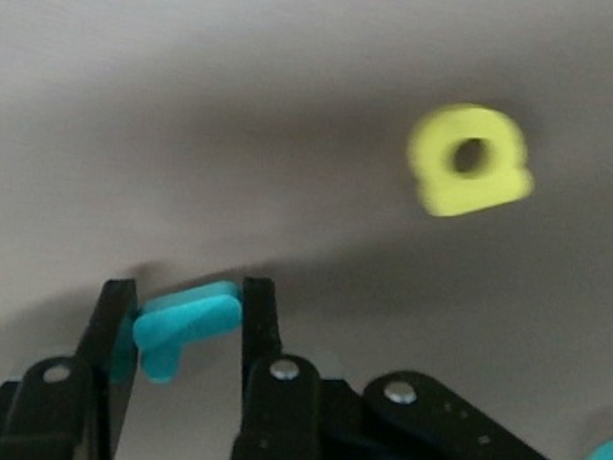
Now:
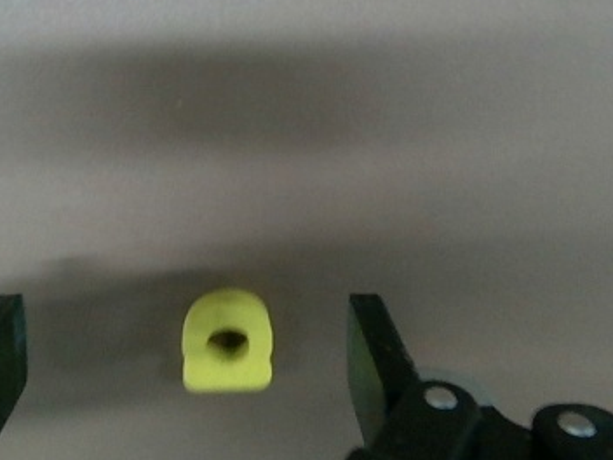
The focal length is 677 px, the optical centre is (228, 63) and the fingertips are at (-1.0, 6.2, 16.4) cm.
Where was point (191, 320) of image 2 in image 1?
[417, 140]
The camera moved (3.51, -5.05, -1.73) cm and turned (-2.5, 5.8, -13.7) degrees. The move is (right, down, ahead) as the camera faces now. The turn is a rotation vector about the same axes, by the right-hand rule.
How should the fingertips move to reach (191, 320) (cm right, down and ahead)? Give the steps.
Match in image 1: (417, 140)
Lens distortion: small
Without the rotation = (417, 140) rotated by (2.5, -5.8, 13.7) degrees = (325, 143)
Disparity in y = 143 - 320 = -177 px
Pixels from centre = 143 - 63 = 80 px
Depth = (focal length * move down - pixels from centre * move ahead) / disparity = (677 * (-5.05) - 80 * (-1.73)) / (-177) = (-3418.85 - (-138.4)) / (-177) = -3280.45 / (-177) = 18.5 cm
Right of the camera = (x - centre x) * depth / focal length = (191 - 228) * 18.5 / 677 = -1.0 cm
Down from the camera = (y - centre y) * depth / focal length = (320 - 63) * 18.5 / 677 = 7.0 cm
From the fingertips = (right, down, depth) - fingertips = (-1.0, 7.0, 18.5) - (-1.0, 6.2, 16.4) = (0.0, 0.8, 2.1) cm
Would closing now pinch that exact spot? no
